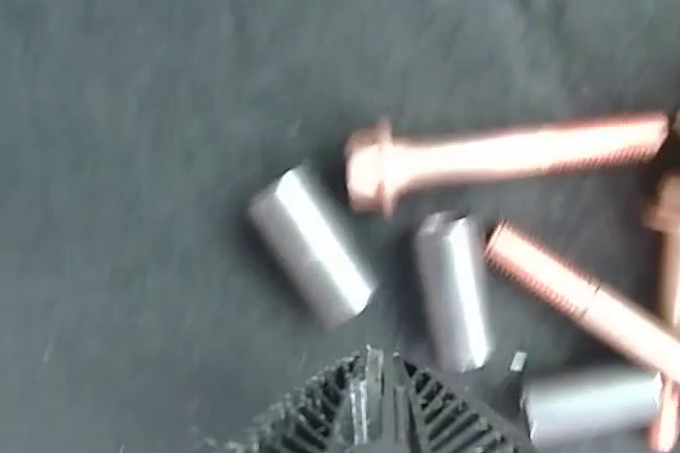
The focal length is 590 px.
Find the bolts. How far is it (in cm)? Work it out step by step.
Pixel: (504, 153)
Edges: (345, 169), (649, 158)
Size in pixels = sqrt((649 - 345)^2 + (169 - 158)^2) = 304 px
Physical size ≈ 7.7 cm
Distance = focal length * physical size / size in pixels = 590 * 7.7 / 304 = 14.9 cm
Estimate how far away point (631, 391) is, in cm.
15.8
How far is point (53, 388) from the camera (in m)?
0.170
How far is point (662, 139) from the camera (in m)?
0.147
